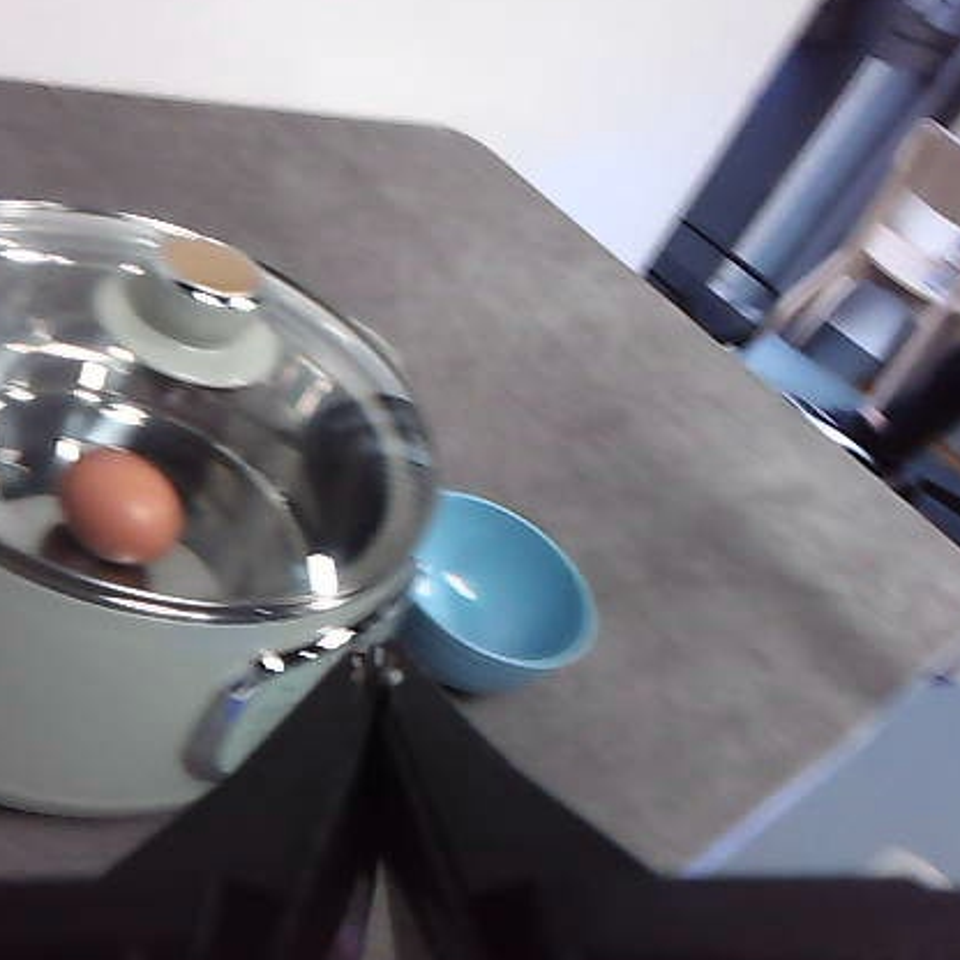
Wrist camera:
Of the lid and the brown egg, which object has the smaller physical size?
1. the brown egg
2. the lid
1
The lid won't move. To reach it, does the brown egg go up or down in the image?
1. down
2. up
2
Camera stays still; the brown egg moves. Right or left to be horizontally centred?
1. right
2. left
1
